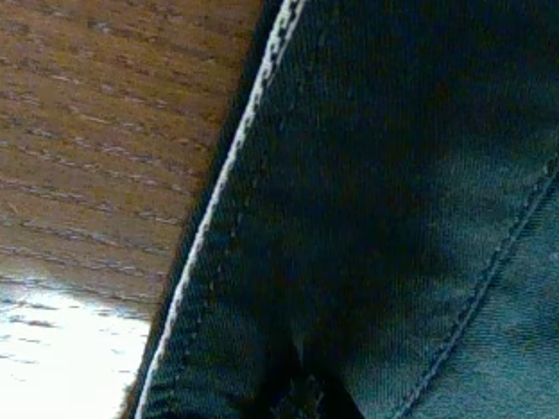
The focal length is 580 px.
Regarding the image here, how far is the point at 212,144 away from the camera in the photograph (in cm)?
7.8

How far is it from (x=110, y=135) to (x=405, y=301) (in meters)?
0.050

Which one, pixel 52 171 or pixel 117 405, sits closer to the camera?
pixel 52 171

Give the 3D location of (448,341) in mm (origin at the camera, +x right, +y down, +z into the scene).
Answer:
(27, 21, 93)

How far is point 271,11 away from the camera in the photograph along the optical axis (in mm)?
71

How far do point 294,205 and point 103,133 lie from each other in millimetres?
27

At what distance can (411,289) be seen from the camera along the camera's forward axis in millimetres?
90

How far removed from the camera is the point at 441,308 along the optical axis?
0.091 metres

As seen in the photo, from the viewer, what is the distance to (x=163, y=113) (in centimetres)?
7.5

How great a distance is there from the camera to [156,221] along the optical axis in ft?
0.266

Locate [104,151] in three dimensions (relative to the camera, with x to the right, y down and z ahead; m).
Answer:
(-0.022, -0.007, 0.075)

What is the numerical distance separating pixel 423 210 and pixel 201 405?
0.046m

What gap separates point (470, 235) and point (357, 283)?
0.019 meters

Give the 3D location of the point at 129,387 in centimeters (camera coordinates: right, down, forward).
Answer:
(-2.4, 2.8, 9.4)

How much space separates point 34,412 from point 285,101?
61 mm

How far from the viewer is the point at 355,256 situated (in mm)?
87

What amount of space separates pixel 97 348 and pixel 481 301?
60 mm

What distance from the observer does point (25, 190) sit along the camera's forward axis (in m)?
0.075

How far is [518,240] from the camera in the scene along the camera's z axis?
0.090 meters
